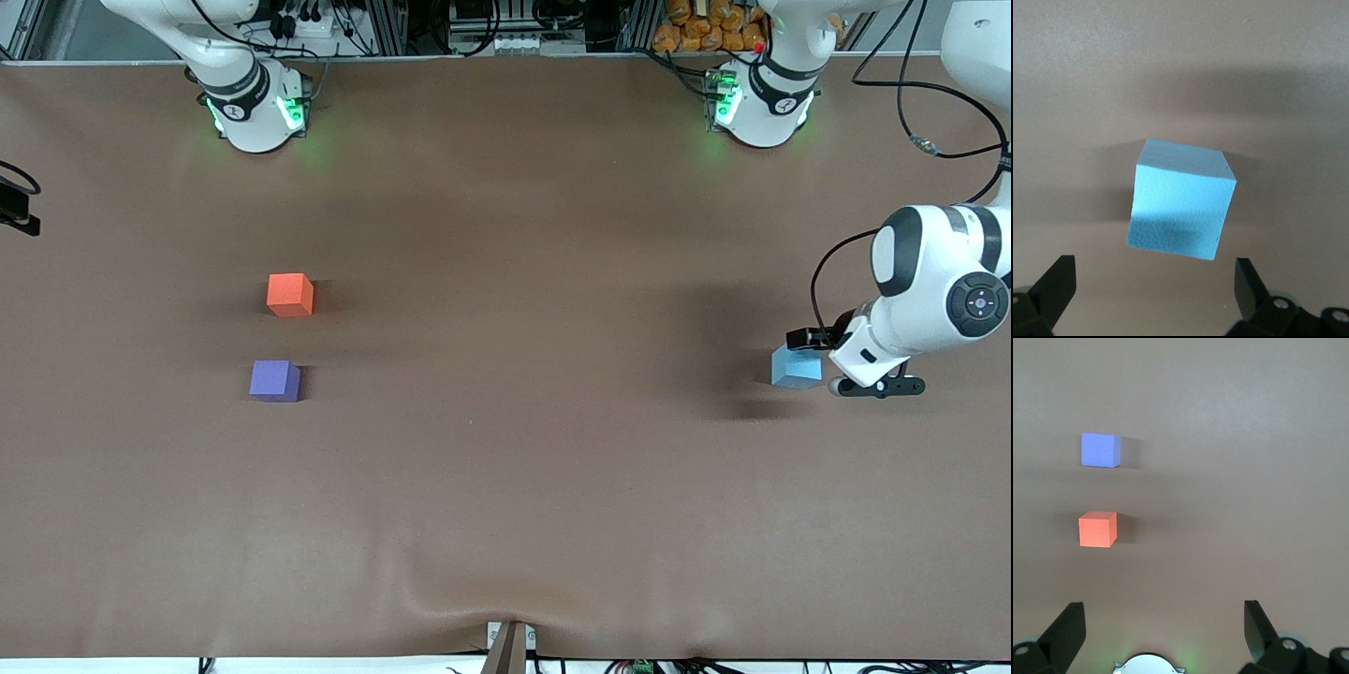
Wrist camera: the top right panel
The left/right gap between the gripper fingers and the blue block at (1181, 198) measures 15 mm right.
